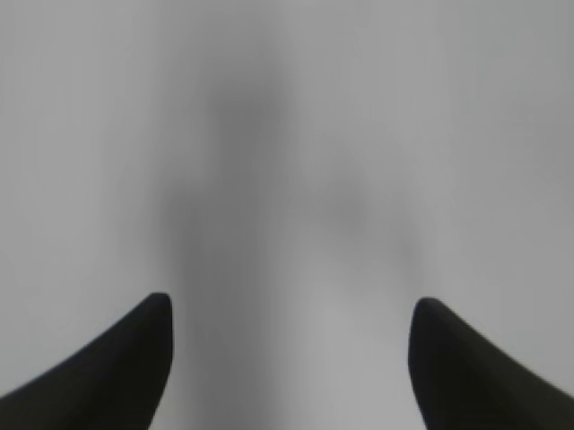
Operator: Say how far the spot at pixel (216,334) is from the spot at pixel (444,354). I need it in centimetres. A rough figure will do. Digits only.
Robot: 18
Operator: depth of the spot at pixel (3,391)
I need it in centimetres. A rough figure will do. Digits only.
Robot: 27
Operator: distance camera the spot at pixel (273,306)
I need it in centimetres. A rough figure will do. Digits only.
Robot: 25
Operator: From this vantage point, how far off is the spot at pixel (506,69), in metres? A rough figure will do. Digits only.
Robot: 0.26
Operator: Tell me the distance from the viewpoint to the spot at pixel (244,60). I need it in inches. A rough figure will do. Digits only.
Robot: 11
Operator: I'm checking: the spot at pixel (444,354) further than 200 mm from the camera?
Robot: nope
